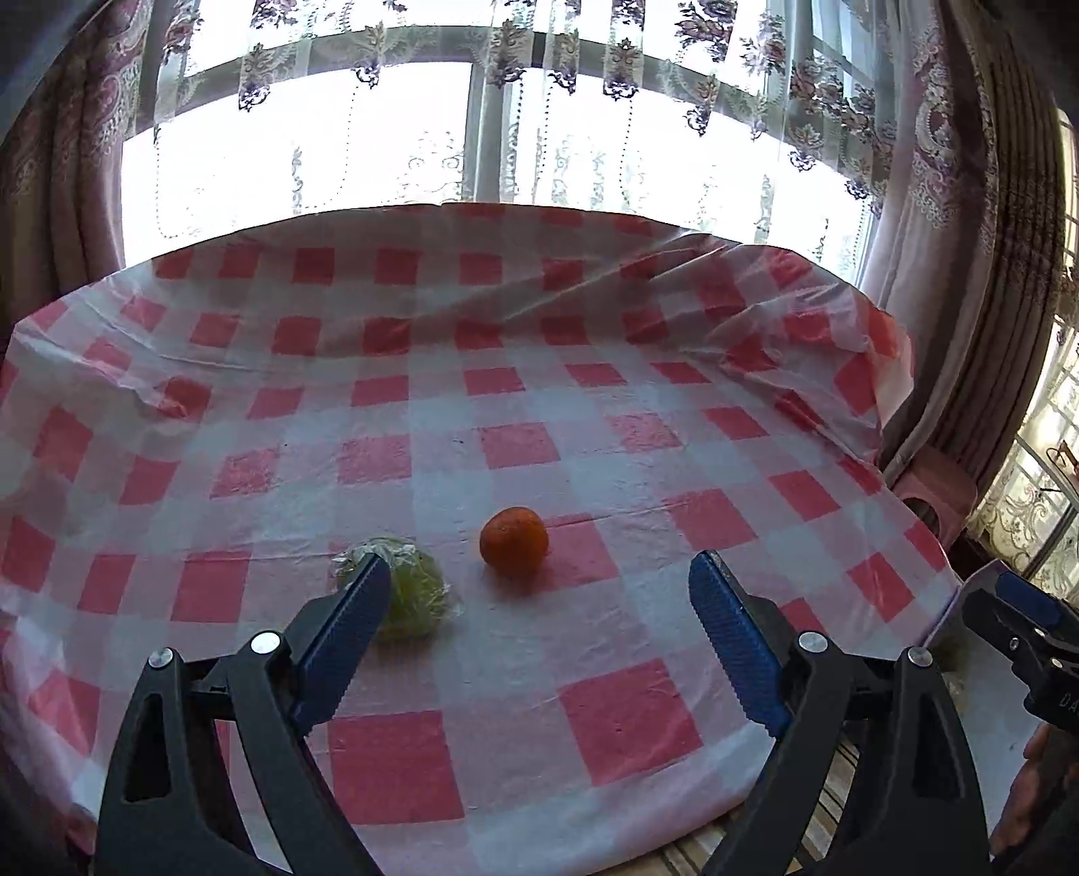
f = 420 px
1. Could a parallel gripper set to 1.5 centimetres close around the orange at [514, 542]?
No.
